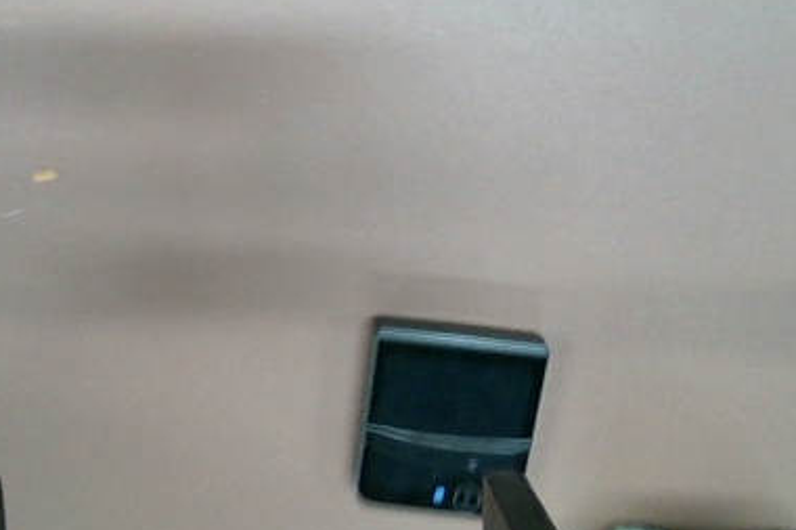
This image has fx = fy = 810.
Query: What's the along-axis gap between the gripper tips and the black phone located at (453, 388)? Write numbers in words.
Result: seven inches
Query: The gripper needs to line up with the black phone located at (453, 388); what side-to-side move does that take? Write numbers in words.
Result: three inches to the right
